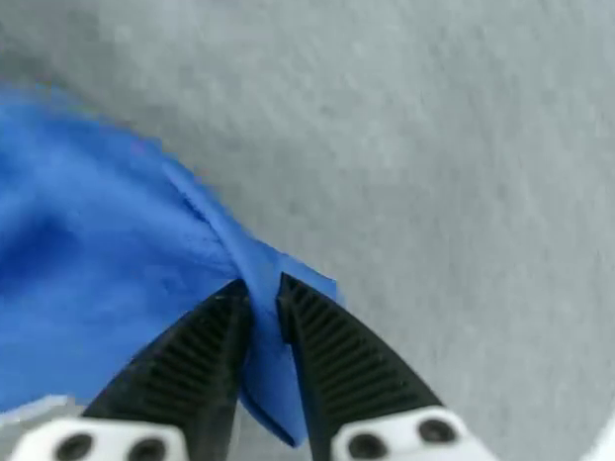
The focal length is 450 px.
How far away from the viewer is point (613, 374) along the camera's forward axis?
12.78 inches

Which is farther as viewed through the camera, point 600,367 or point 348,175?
point 600,367

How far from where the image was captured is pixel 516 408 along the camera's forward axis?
298mm

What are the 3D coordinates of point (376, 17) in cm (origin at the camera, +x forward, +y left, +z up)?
(19.2, -2.9, 9.1)

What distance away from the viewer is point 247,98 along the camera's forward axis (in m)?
0.183

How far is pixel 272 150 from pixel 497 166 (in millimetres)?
123

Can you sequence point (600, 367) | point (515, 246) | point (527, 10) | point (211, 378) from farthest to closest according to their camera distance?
point (600, 367)
point (515, 246)
point (527, 10)
point (211, 378)

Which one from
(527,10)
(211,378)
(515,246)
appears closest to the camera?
(211,378)

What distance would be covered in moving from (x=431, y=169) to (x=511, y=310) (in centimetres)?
10.9

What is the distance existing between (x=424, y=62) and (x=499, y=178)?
77 mm

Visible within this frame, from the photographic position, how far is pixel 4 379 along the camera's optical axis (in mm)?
161

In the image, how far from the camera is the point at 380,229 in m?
0.222

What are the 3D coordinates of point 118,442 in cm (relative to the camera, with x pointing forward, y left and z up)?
(7.3, 3.1, -3.4)

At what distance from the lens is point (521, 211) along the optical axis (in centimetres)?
25.2

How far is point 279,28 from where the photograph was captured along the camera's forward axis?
179 mm

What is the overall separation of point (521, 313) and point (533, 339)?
24 mm

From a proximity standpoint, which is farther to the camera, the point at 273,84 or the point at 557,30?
the point at 557,30

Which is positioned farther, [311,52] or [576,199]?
[576,199]

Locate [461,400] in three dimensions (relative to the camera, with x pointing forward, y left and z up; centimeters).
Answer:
(27.8, -9.4, -10.3)

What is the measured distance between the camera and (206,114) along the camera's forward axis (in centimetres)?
17.9

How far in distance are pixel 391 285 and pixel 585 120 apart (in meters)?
0.143

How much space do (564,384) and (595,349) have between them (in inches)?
1.26

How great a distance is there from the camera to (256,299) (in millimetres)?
125
